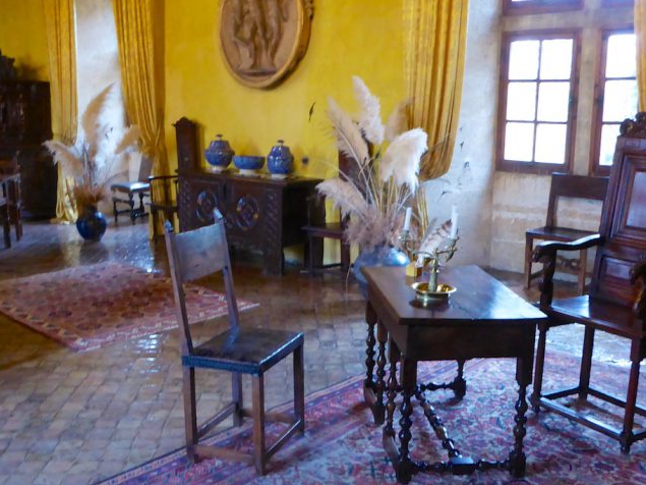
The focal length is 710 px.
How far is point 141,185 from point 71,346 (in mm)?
4796

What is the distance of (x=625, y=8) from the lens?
5409 millimetres

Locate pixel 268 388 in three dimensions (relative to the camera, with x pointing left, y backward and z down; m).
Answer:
(0.28, -3.66, 0.76)

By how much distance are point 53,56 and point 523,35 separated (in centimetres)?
602

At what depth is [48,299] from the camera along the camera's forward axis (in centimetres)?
535

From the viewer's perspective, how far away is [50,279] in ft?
19.5

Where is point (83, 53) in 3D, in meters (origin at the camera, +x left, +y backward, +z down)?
(3.12, -9.32, -2.46)

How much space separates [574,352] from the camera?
4307mm

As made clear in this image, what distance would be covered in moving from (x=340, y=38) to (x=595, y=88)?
2126 millimetres

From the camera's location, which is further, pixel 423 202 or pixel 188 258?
pixel 423 202

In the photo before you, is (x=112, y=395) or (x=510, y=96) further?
(x=510, y=96)

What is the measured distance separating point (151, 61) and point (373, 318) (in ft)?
17.4

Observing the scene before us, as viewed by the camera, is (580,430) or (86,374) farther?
(86,374)

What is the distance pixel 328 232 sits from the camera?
226 inches

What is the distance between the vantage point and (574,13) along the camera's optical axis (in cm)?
571

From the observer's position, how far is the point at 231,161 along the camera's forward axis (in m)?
6.89

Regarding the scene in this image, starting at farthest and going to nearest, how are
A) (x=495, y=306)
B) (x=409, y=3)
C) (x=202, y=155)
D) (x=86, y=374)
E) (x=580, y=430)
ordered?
(x=202, y=155)
(x=409, y=3)
(x=86, y=374)
(x=580, y=430)
(x=495, y=306)

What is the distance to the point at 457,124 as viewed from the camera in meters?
5.64

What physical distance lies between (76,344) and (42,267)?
240 centimetres

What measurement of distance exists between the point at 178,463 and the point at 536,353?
6.34 ft

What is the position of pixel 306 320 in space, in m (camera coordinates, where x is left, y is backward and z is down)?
(0.11, -4.82, 0.53)

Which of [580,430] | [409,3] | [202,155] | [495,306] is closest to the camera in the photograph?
[495,306]

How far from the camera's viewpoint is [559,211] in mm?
5976
